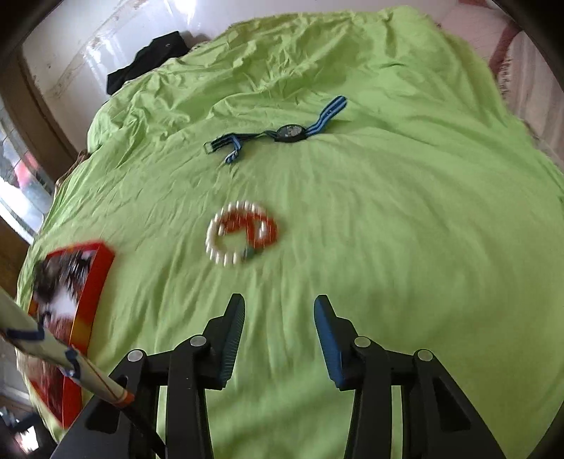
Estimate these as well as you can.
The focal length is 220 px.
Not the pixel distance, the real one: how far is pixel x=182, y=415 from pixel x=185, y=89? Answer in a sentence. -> The distance from pixel x=182, y=415 to pixel x=185, y=89 is 19.9 inches.
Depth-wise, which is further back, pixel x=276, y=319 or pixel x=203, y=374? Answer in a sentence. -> Of pixel x=276, y=319 and pixel x=203, y=374, the camera is farther from pixel x=276, y=319.
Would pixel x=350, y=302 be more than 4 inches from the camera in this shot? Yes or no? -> yes
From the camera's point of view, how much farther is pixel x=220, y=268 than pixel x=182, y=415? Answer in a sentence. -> The extra depth of pixel x=220, y=268 over pixel x=182, y=415 is 5.7 inches.
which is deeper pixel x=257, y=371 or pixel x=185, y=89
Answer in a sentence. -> Between pixel x=185, y=89 and pixel x=257, y=371, the one that lies farther from the camera is pixel x=185, y=89.
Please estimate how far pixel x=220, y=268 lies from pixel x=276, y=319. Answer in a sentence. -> The vector from pixel x=220, y=268 to pixel x=276, y=319 has a length of 2.8 inches.
